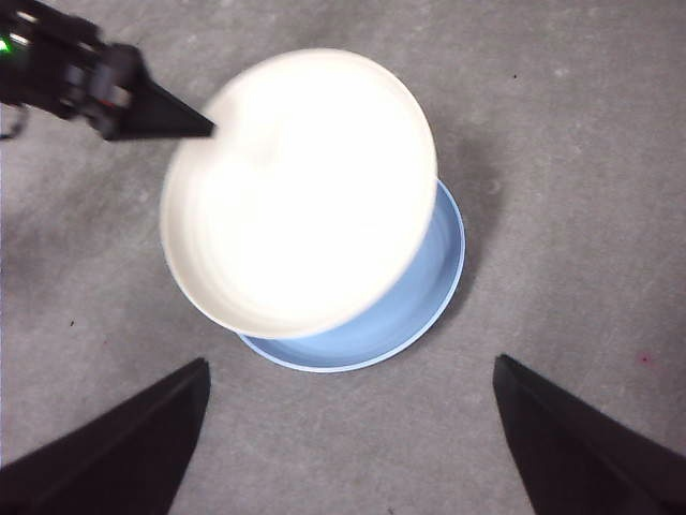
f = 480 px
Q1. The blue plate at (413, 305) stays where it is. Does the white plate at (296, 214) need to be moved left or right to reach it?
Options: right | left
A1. right

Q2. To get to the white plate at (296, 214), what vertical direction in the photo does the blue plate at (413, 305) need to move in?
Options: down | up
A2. up

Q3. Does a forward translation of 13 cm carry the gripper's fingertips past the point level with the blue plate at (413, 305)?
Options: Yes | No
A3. No

